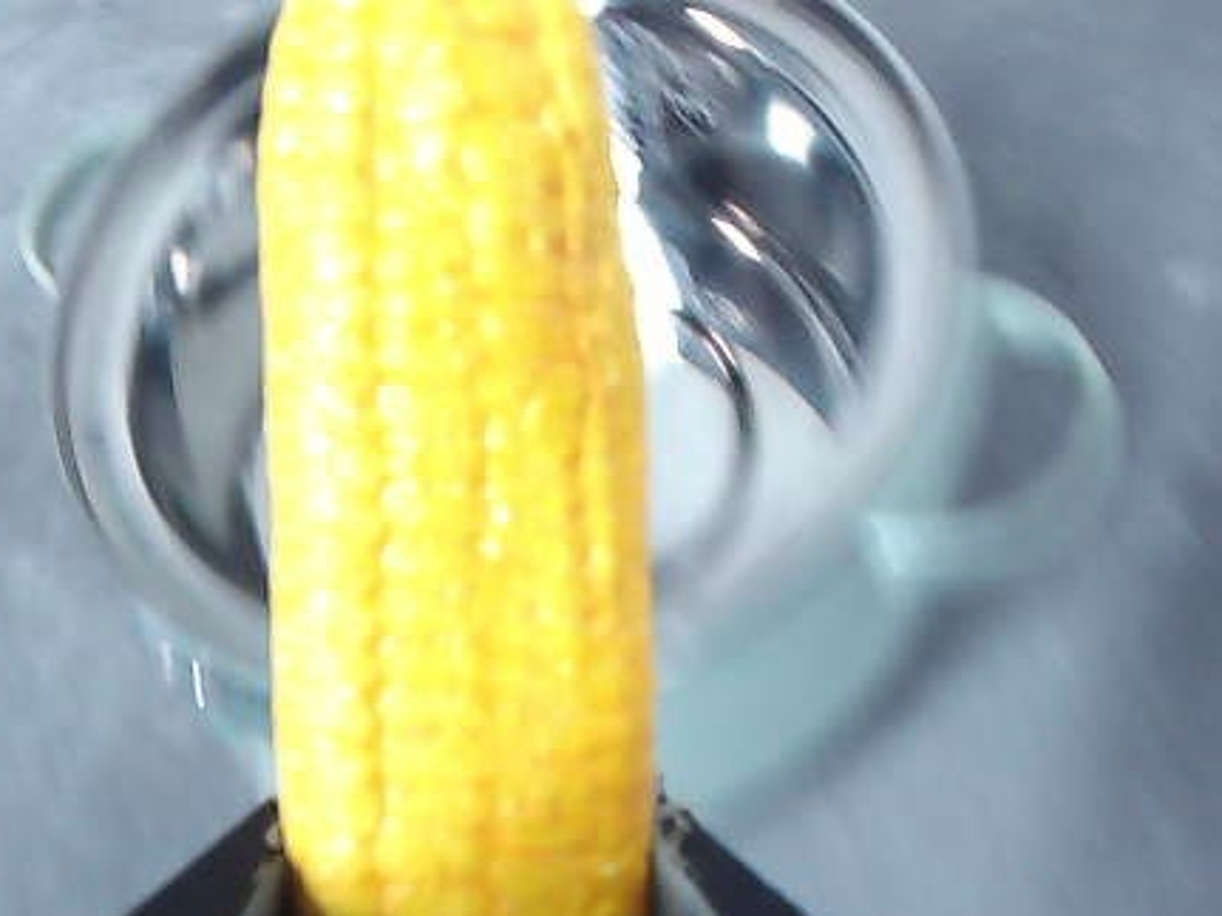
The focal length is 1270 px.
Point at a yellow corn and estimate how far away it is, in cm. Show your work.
Location: (457, 537)
Opposite edges: (271, 590), (651, 589)
Size in the image = sqrt((651 - 271)^2 + (590 - 589)^2) = 380 px
Actual size ≈ 3.3 cm
Depth = focal length * actual size / size in the image = 1270 * 3.3 / 380 = 11.0 cm
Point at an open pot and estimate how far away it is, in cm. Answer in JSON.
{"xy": [803, 392], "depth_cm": 40.8}
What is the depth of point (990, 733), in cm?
38.2
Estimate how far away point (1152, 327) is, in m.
0.42
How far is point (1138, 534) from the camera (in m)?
0.40
